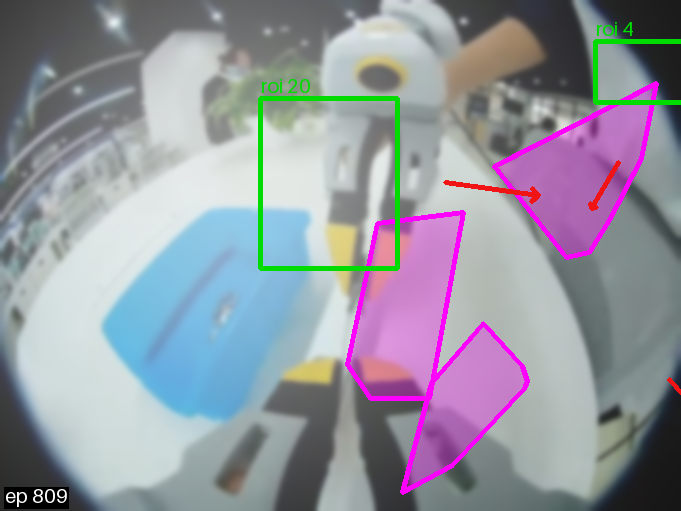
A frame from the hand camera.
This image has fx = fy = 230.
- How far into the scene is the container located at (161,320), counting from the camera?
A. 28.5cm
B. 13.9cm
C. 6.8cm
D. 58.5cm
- B
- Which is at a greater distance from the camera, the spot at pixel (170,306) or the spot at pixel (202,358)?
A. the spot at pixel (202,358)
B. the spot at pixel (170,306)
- B
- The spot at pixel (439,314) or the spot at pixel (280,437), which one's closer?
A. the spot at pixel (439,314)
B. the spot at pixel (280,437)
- B
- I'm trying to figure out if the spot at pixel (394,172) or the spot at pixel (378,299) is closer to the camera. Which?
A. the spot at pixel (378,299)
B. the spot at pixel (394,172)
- B
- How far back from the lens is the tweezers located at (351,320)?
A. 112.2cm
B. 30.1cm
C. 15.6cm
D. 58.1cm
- C
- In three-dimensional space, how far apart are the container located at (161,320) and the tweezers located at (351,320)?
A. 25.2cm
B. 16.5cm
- B
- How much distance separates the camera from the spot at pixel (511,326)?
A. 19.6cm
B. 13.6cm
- B
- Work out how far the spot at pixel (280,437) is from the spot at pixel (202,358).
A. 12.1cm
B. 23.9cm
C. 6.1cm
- A
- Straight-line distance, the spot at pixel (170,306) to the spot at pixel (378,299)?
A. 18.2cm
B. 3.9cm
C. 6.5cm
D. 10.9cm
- A
